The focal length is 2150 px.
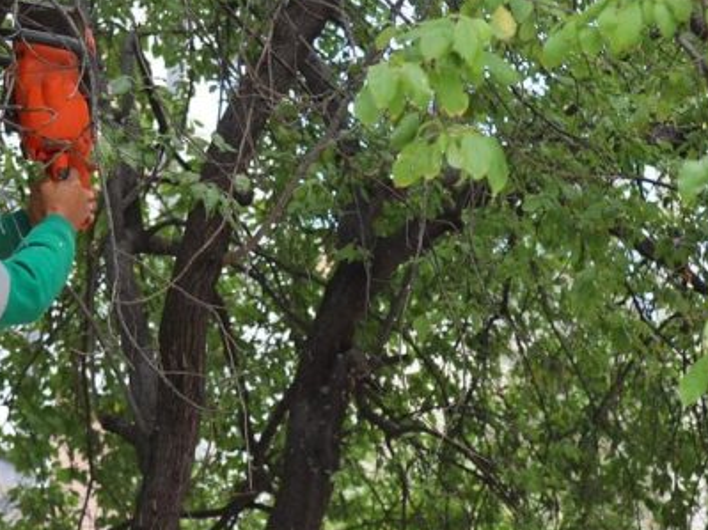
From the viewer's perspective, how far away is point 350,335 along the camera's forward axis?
375 inches

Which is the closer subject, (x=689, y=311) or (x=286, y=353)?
(x=689, y=311)

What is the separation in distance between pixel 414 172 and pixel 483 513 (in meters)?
6.31

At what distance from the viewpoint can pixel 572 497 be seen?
1024 centimetres

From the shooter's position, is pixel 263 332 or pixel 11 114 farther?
pixel 263 332

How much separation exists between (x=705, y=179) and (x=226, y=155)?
4074mm

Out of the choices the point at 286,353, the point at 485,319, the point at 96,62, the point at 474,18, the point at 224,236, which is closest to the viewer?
the point at 474,18

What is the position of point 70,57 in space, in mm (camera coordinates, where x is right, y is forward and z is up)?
(-720, 5426, 527)

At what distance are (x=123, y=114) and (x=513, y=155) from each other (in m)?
1.42

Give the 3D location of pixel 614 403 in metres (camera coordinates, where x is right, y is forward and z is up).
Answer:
(1.20, 10.06, -0.64)

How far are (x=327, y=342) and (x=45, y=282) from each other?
4.87 metres

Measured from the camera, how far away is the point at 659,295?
925cm

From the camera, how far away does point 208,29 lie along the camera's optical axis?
7451 mm

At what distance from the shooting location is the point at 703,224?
319 inches

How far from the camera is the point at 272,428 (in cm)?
983

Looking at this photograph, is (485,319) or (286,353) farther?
(286,353)

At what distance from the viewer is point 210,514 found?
9929mm

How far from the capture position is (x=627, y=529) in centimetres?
1060

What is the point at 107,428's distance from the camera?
9.40 meters

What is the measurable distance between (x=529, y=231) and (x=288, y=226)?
184 cm

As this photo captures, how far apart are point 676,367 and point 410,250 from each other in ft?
4.18

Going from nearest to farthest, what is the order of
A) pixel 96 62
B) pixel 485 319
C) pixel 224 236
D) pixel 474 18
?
pixel 474 18
pixel 96 62
pixel 224 236
pixel 485 319

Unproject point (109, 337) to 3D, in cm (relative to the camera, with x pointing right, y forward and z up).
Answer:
(-73, 641, -22)
